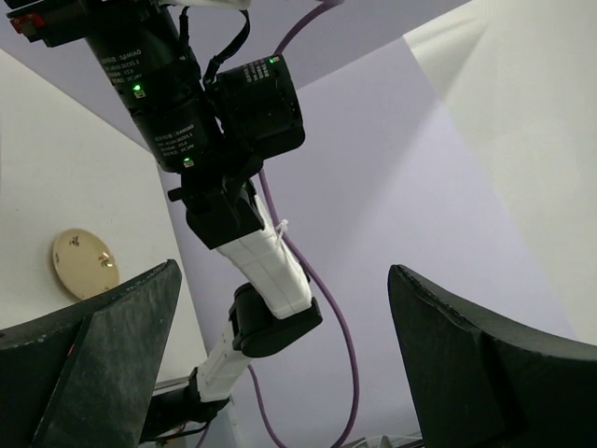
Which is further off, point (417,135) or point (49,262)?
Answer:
Point (417,135).
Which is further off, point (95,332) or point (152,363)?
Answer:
Point (152,363).
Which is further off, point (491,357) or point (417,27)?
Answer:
Point (417,27).
